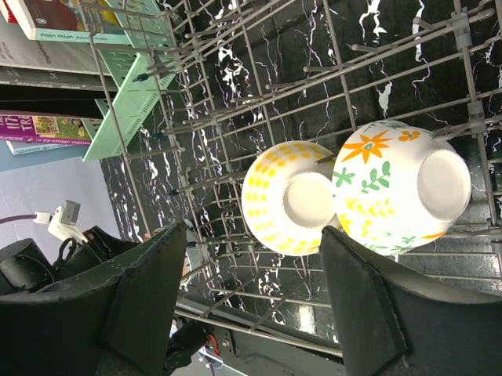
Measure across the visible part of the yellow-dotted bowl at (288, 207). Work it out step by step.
Physical span ≈ 11.5 cm
Edges: (284, 142), (294, 255)
Span in pixels = √((294 - 284)² + (255 - 142)²) = 113 px
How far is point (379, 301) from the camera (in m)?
0.080
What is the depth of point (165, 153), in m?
0.615
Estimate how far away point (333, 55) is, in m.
0.360
